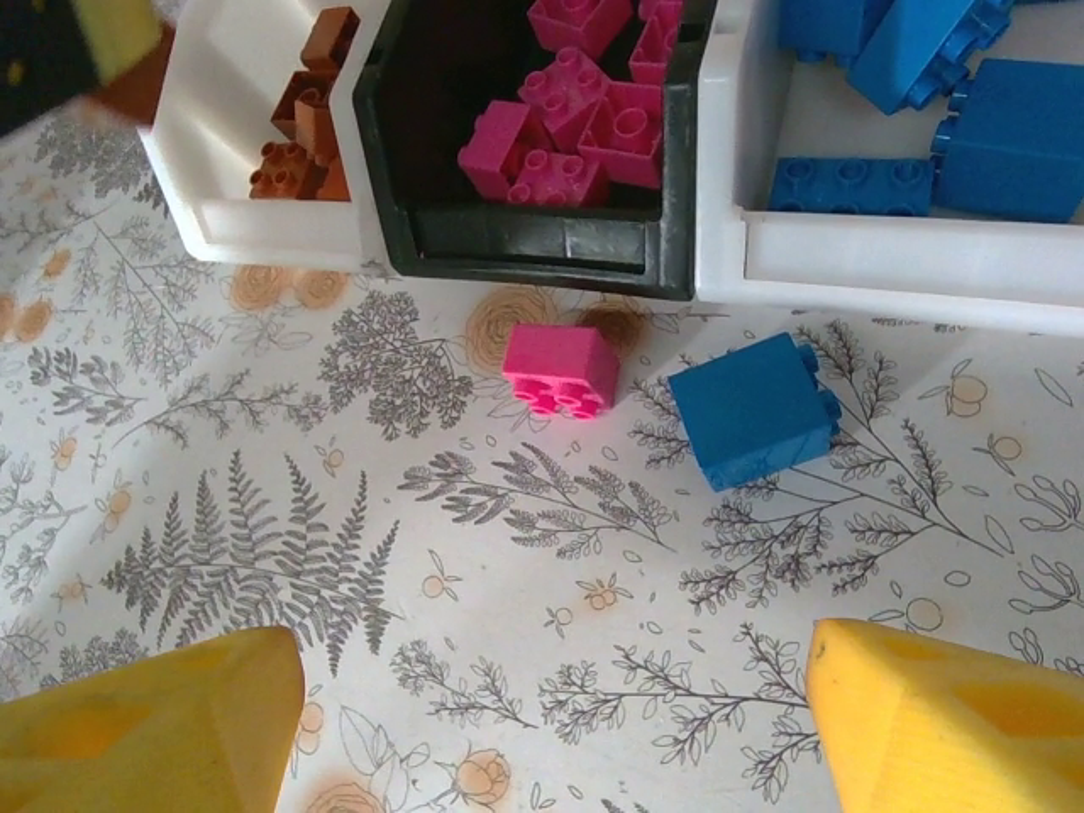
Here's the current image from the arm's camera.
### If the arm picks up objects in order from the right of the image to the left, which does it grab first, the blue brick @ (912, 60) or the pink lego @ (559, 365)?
the blue brick

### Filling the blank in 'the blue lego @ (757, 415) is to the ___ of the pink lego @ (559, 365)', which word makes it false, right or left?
left

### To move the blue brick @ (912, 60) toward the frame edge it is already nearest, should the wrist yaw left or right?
left

